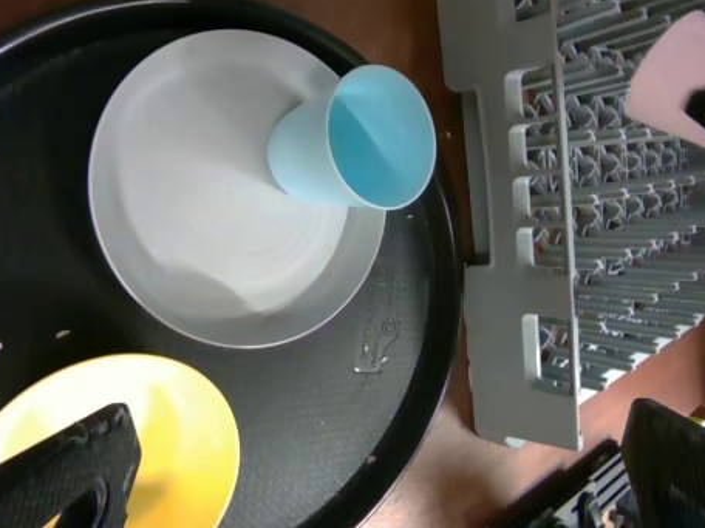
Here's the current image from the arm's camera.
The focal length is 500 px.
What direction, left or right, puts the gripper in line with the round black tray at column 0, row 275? I'd say left.
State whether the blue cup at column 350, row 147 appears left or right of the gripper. Left!
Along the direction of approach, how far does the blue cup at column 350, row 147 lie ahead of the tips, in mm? 260 mm forward.
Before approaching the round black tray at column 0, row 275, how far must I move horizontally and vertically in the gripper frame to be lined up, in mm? It's 184 mm left and 44 mm down in the gripper's frame.
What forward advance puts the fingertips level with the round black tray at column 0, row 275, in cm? Close to 13.8 cm.
